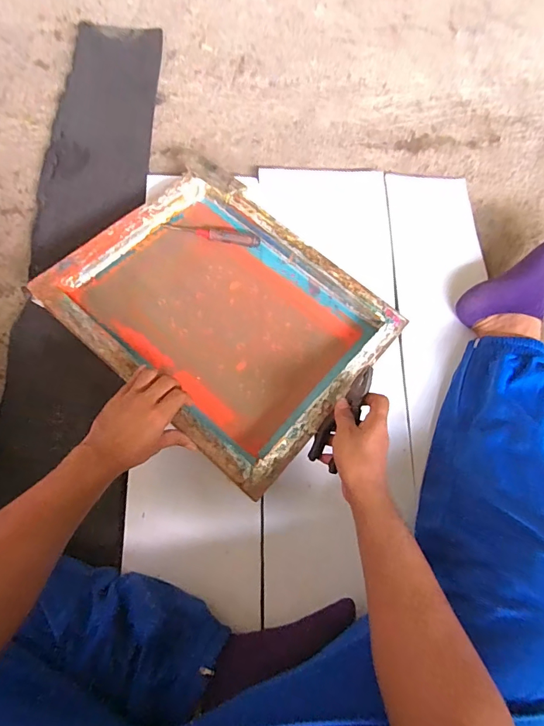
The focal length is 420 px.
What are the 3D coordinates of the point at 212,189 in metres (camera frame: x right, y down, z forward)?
(-0.106, -0.305, 0.741)

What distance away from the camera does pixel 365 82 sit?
0.87 meters

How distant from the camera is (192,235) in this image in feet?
2.37

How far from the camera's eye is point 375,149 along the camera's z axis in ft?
2.70

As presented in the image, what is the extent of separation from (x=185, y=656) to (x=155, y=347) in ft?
1.35

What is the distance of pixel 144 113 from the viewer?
0.82 m

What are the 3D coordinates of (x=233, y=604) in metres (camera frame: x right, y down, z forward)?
(-0.053, 0.327, 0.571)

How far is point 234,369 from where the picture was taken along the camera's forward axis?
0.65 m

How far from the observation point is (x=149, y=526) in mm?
603

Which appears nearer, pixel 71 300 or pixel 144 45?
pixel 71 300

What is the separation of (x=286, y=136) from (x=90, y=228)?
414 mm

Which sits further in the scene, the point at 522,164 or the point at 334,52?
the point at 334,52

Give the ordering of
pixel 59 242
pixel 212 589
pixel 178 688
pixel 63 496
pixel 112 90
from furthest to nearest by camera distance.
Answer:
pixel 112 90, pixel 59 242, pixel 212 589, pixel 178 688, pixel 63 496

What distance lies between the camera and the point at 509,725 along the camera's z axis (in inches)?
12.90

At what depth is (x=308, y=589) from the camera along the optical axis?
567 mm

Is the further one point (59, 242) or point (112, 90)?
point (112, 90)

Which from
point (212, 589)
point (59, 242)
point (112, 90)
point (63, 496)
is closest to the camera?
point (63, 496)

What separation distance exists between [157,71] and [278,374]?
0.68m

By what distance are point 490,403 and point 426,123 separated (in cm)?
58.8

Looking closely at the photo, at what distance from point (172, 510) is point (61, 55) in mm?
941

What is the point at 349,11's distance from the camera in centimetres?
91.7

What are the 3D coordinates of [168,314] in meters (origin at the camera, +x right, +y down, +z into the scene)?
(-0.166, -0.078, 0.675)

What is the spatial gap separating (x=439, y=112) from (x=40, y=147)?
0.78 m
